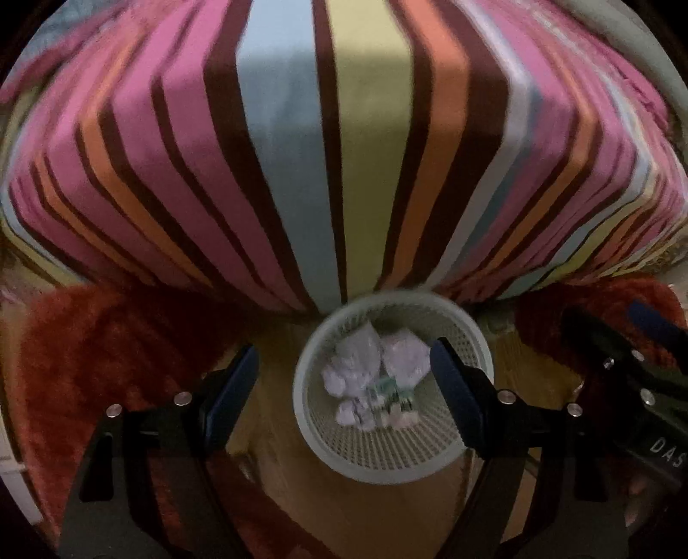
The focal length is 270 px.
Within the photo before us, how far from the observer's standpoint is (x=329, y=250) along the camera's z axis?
7.72 inches

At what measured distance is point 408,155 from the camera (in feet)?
0.383

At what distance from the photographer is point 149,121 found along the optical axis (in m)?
0.082

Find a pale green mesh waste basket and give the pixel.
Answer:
[408,459]

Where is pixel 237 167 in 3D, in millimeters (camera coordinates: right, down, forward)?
(-53, -56, 115)

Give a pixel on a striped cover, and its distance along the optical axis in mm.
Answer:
[336, 151], 113 mm

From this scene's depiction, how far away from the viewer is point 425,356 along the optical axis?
410 mm

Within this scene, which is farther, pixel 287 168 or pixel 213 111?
pixel 287 168

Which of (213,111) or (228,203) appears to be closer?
(213,111)

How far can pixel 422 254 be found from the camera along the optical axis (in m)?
0.210

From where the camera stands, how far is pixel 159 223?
14.3 cm

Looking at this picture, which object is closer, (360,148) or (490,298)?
(360,148)

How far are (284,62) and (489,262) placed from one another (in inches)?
9.25

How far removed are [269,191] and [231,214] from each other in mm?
33

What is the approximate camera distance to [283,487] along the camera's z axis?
0.447 meters

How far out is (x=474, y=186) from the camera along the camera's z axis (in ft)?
0.444

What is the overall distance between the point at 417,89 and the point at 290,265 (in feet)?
0.539

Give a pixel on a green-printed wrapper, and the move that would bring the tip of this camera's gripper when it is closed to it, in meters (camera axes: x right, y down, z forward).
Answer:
[387, 389], offset (0.071, 0.144, 0.272)

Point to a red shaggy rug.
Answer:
(95, 344)

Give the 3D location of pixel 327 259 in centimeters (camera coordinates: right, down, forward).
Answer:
(-1.3, -1.7, 20.9)

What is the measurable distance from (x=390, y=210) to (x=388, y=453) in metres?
0.324
